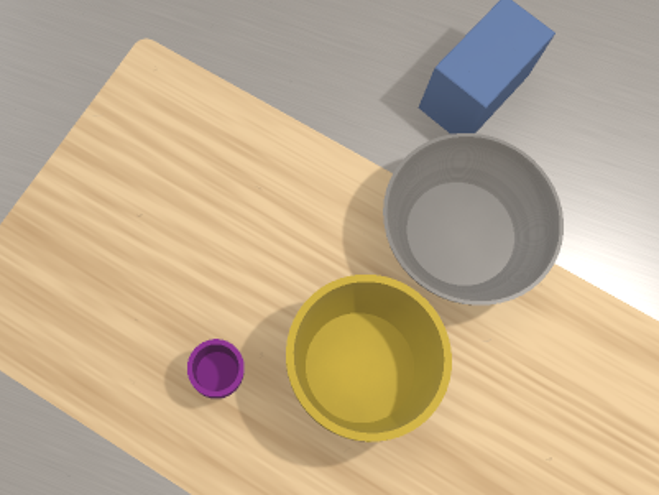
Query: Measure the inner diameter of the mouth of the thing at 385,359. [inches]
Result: Approximately 4in.
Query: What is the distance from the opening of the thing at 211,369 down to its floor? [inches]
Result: Approximately 1in.
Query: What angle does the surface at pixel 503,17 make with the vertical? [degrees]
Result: Approximately 90°.
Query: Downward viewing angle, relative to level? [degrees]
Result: Approximately 73°.
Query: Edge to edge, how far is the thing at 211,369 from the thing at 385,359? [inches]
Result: Approximately 1in.
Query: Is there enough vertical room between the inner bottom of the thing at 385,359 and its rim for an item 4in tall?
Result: No.
